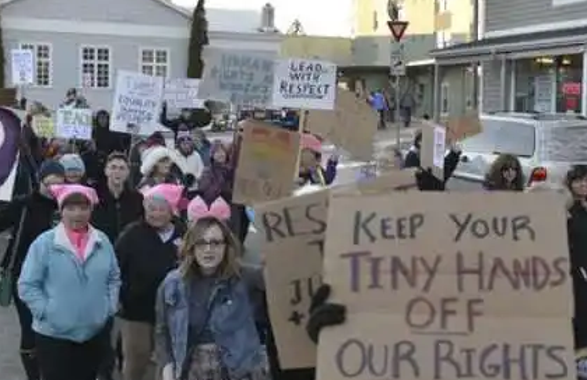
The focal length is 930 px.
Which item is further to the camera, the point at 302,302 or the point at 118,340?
the point at 118,340

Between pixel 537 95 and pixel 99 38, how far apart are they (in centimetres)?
3476

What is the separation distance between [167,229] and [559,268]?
4176 millimetres

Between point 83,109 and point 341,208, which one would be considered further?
point 83,109

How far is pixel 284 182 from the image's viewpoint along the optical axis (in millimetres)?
6413

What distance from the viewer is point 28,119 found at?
47.3 ft

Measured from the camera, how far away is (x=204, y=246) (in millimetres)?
4436

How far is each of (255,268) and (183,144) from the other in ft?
23.4

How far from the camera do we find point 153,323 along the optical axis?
6.30 m

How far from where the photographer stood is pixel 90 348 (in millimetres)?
5466

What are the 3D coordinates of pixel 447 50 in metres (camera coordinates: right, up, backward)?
(4.34, 3.91, -25.81)

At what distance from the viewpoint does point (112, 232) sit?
7508 mm

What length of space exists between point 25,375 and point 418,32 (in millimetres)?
63770

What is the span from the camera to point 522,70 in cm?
2356

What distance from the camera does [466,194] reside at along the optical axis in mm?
2425

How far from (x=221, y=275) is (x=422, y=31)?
2597 inches

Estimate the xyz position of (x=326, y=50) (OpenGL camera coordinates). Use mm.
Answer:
(2225, 9416, -62375)

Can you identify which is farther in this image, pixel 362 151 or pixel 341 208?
pixel 362 151

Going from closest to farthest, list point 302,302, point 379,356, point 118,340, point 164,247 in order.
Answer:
point 379,356 → point 302,302 → point 164,247 → point 118,340

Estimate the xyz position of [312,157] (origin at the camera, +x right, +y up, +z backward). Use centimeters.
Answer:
(19, 33, -935)

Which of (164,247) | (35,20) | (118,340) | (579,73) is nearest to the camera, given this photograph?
(164,247)

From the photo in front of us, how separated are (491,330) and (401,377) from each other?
26 cm

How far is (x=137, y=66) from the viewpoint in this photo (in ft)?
175
